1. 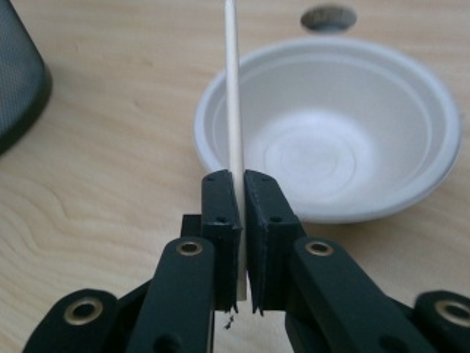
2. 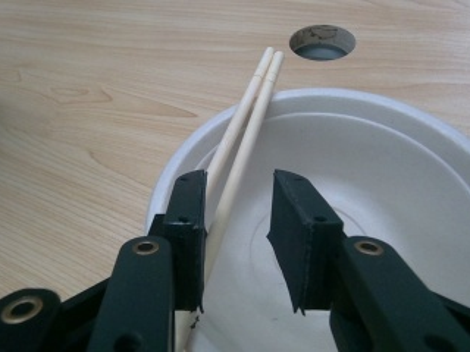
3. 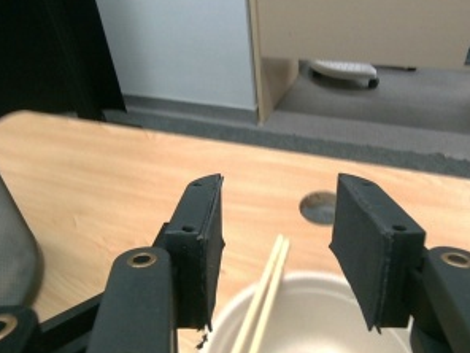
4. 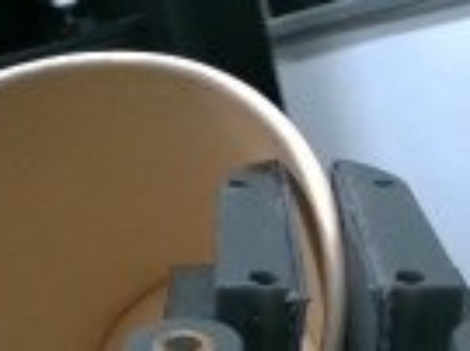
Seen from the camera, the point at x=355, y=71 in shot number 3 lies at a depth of 176.1 centimetres.
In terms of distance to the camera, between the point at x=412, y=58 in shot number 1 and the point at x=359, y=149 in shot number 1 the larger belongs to the point at x=412, y=58 in shot number 1.
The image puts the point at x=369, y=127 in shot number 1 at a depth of 20.8 centimetres.
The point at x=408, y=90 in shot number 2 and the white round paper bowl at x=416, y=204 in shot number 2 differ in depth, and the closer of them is the white round paper bowl at x=416, y=204 in shot number 2.
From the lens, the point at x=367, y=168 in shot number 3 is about 38.3 centimetres away.
